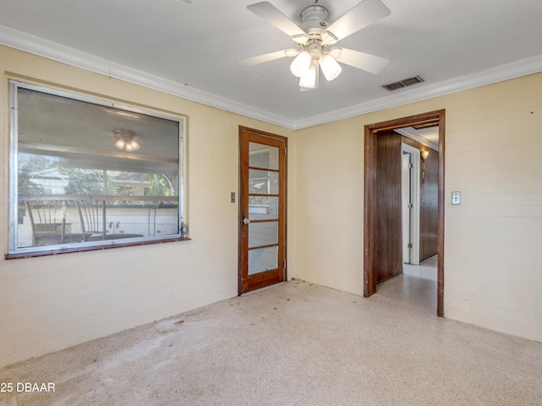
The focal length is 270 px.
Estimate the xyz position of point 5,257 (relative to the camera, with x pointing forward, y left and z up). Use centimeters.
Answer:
(211, 197, -40)

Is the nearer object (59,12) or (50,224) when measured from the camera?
(59,12)

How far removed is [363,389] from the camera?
1780mm

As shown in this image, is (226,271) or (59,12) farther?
(226,271)

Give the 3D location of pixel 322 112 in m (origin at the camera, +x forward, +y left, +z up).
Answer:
(3.78, -0.73, 1.27)

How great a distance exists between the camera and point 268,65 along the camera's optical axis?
2456 millimetres

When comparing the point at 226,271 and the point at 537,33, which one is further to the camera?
the point at 226,271

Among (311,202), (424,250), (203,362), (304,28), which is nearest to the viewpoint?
(304,28)

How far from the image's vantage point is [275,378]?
1.91 metres

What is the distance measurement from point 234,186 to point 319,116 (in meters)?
1.61

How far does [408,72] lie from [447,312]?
2474mm

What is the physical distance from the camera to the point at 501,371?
6.33ft

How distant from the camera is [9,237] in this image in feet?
7.08

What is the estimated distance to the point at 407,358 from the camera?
82.6 inches

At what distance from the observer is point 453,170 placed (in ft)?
9.02

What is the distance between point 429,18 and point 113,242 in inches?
124

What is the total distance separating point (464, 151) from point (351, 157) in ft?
4.21

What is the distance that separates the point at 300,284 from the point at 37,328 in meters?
2.87

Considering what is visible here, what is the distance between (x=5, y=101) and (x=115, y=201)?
105cm

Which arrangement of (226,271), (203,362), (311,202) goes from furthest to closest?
(311,202), (226,271), (203,362)

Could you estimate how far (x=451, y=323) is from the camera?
2.66 m

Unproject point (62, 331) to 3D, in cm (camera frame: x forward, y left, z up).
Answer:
(233, 171, -106)

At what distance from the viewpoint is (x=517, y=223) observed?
2.39 meters
